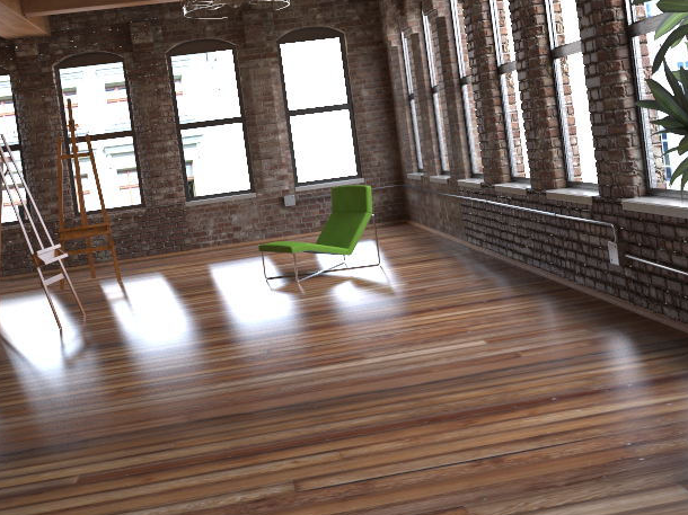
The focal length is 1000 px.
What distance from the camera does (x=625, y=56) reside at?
5913 mm

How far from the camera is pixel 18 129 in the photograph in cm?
1330

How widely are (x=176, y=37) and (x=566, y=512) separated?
36.2 ft

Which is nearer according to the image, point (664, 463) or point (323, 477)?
point (664, 463)

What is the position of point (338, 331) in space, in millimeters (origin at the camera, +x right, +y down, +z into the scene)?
(-31, 490, 6736)

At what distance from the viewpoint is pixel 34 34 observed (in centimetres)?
1266

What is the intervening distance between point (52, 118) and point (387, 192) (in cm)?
458

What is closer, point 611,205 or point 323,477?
point 323,477

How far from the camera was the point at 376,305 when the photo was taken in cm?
753

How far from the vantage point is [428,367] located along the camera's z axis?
5.41 metres

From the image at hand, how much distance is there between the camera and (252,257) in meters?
12.0

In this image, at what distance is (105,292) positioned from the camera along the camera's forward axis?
415 inches

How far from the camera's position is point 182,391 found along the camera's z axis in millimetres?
5665

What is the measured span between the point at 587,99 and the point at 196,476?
3992 mm

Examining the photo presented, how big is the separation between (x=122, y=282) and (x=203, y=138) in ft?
10.0

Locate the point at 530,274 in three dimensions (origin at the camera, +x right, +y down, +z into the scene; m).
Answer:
(1.49, 0.13, 7.99)

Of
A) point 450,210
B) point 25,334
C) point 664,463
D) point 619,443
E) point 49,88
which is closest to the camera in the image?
point 664,463

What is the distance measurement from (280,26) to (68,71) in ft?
9.47

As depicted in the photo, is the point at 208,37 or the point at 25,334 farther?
the point at 208,37

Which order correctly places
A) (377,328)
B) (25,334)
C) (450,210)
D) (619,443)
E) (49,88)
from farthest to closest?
1. (49,88)
2. (450,210)
3. (25,334)
4. (377,328)
5. (619,443)

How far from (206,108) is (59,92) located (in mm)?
1945

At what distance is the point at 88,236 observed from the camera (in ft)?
37.2

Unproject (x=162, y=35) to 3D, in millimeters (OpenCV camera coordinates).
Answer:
(-2414, -2958, 13201)
